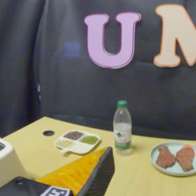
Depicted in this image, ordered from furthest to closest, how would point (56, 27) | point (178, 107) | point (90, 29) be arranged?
point (56, 27) → point (90, 29) → point (178, 107)

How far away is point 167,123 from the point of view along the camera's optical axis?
770 millimetres

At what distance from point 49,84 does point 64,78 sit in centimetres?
12.1

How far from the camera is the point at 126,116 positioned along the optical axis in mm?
591

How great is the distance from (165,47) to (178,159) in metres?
0.51

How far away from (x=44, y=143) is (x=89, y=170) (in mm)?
673

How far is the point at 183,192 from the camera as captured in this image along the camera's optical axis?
388 millimetres

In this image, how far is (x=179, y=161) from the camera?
1.709ft

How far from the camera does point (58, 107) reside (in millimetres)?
1046

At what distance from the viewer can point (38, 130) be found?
85.4 cm

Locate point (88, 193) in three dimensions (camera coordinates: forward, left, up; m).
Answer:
(0.090, 0.011, -0.062)

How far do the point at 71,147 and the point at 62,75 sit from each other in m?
0.47

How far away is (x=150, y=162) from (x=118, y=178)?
139mm

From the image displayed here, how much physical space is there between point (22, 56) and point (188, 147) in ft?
3.17

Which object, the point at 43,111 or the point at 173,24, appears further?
the point at 43,111

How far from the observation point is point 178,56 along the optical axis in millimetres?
651

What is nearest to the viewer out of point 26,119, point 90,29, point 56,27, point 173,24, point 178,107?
point 173,24

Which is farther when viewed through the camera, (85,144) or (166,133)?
(166,133)

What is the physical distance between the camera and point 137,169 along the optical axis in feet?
1.74

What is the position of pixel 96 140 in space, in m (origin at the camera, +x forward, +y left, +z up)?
(0.713, 0.013, -0.198)

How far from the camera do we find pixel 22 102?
39.10 inches

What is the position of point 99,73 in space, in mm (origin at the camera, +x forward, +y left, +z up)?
(853, -3, 135)

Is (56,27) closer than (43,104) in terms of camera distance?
Yes
